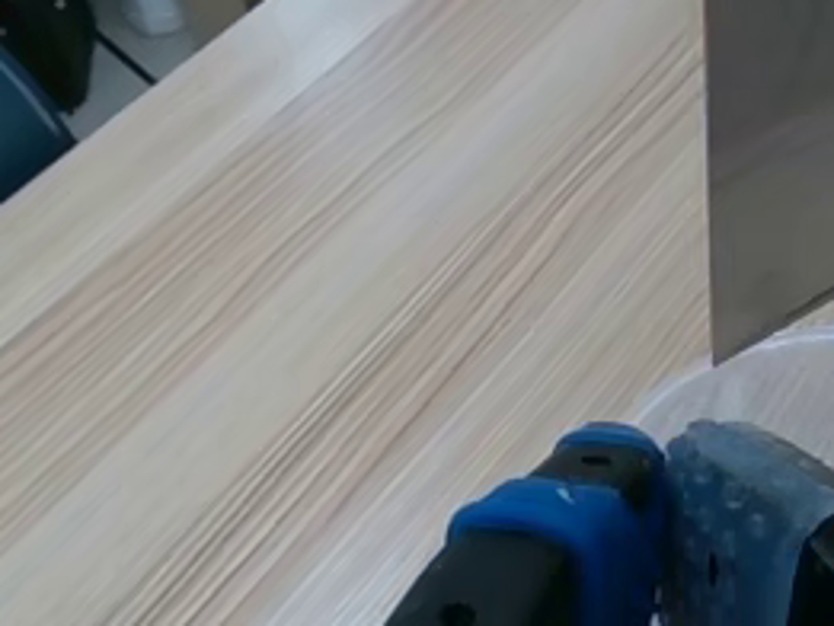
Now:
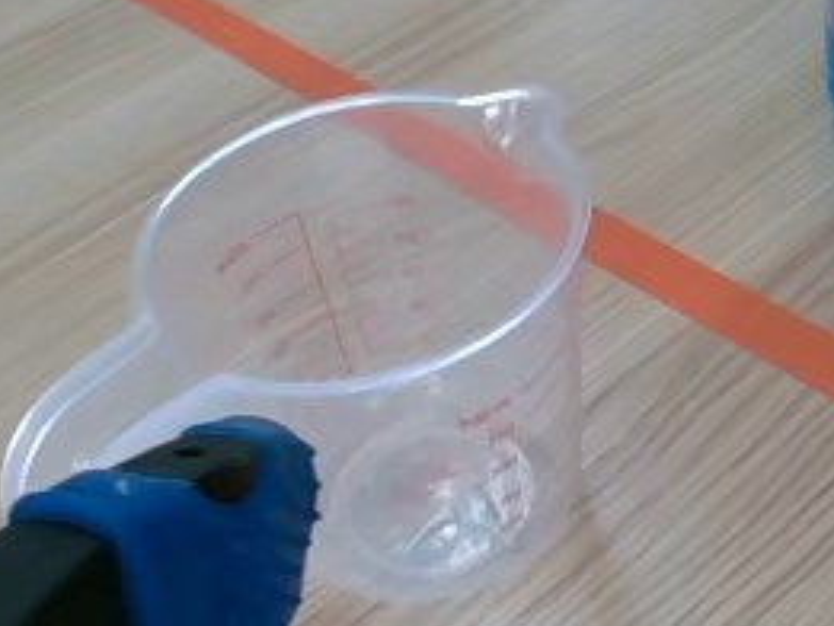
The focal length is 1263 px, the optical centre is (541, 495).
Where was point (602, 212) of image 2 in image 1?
out of view
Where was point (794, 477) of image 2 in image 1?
out of view
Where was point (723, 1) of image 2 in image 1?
hidden
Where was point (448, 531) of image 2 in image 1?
out of view
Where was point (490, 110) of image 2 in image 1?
out of view
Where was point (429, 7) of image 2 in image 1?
[99, 625]
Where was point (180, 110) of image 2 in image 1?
out of view
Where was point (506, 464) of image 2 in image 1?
out of view
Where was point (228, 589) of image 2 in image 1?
on the gripper
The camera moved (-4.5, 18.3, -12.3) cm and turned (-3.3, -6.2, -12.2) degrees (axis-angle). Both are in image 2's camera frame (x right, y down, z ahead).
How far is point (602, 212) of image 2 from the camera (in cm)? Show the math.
Match in image 1: out of view, so can't triangulate
Estimated depth ≈ 39.3 cm
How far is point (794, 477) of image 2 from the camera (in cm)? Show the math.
Match in image 1: out of view, so can't triangulate
Estimated depth ≈ 31.4 cm
